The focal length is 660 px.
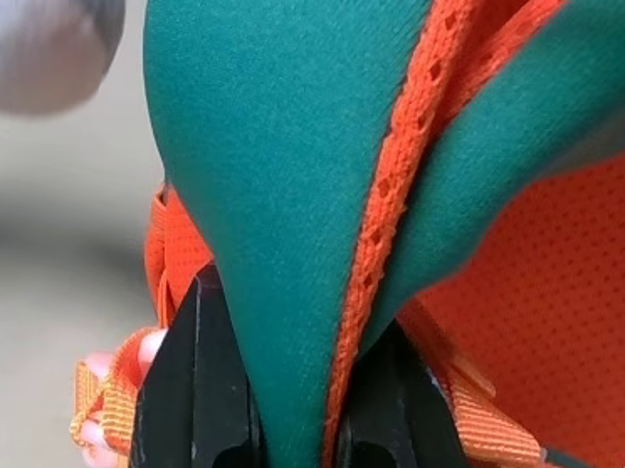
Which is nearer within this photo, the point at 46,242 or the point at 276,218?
the point at 276,218

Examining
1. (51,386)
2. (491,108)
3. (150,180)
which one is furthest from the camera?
(150,180)

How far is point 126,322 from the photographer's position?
0.309 metres

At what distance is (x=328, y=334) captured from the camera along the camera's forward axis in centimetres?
7.5

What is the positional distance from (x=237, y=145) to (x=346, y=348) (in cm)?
2.7

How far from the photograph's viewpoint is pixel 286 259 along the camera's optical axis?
0.076 metres

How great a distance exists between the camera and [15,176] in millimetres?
393

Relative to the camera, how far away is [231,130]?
0.255 ft

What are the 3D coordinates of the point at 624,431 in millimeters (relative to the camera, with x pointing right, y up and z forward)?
(63, -41, 144)

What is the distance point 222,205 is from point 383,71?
25mm

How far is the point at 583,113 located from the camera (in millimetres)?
68

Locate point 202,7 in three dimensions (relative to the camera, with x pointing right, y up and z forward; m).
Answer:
(-0.013, 0.027, 0.078)

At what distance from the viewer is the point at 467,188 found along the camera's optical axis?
0.229ft

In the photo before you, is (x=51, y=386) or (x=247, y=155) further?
(x=51, y=386)

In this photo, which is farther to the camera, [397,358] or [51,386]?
[51,386]

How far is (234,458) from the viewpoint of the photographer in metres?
0.075

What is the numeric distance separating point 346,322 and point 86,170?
36.1 centimetres

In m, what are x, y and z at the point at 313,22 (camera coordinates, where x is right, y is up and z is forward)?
(0.000, 0.023, 0.072)

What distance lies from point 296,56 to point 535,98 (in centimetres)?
2.5

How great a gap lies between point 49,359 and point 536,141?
0.885 ft

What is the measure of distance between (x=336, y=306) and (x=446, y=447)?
0.021 m

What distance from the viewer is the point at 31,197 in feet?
1.242

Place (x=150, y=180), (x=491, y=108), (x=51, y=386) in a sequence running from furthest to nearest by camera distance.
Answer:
(x=150, y=180) > (x=51, y=386) > (x=491, y=108)
